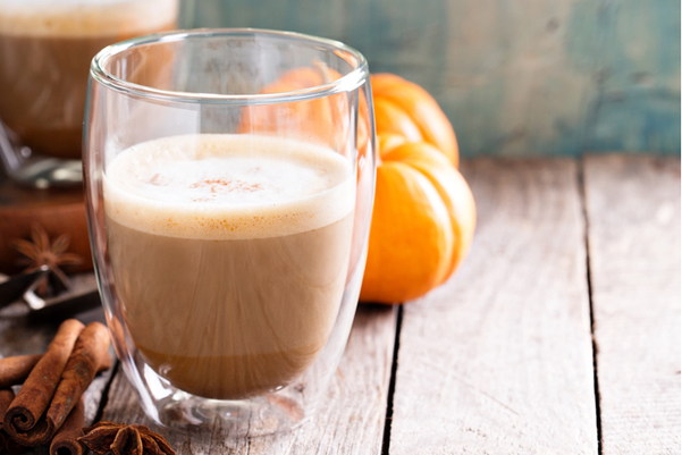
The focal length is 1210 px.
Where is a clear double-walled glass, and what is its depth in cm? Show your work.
Location: (230, 217)
Edge pixels: (227, 30), (230, 431)
Size in pixels = sqrt((230 - 227)^2 + (431 - 30)^2) = 401 px
True size: about 11.7 cm
Distance from the camera = focal length * true size / size in pixels = 1210 * 11.7 / 401 = 35.3 cm
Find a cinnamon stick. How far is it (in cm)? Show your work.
Location: (80, 371)
Edge pixels: (45, 441), (103, 325)
Size in pixels = sqrt((103 - 45)^2 + (441 - 325)^2) = 130 px
True size: about 4.1 cm
Distance from the camera = focal length * true size / size in pixels = 1210 * 4.1 / 130 = 38.2 cm
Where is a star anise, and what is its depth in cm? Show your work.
Location: (47, 254)
Edge pixels: (15, 239), (69, 283)
Size in pixels = sqrt((69 - 15)^2 + (283 - 239)^2) = 70 px
True size: about 2.7 cm
Distance from the camera = focal length * true size / size in pixels = 1210 * 2.7 / 70 = 46.7 cm
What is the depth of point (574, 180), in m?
0.573
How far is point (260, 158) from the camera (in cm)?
34.8
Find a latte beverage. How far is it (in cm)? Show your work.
Location: (228, 257)
Edge pixels: (221, 136), (237, 397)
Size in pixels = sqrt((237 - 221)^2 + (397 - 136)^2) = 261 px
True size: about 7.5 cm
Distance from the camera = focal length * true size / size in pixels = 1210 * 7.5 / 261 = 34.8 cm
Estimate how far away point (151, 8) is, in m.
0.479
